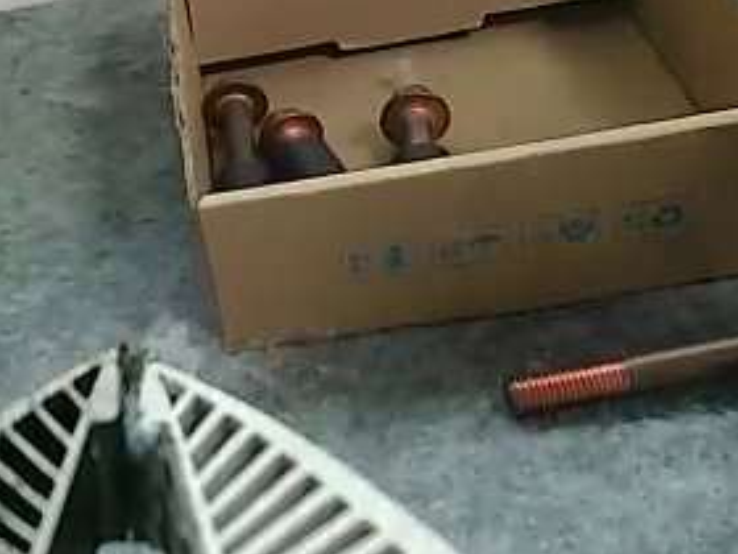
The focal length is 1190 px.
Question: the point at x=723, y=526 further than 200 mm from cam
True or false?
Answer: True.

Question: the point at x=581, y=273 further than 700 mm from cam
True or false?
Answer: False.

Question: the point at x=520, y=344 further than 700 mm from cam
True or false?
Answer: False.

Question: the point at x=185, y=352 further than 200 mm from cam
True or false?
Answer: True.

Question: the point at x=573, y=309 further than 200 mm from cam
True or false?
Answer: True.

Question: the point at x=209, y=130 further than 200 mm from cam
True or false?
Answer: True.

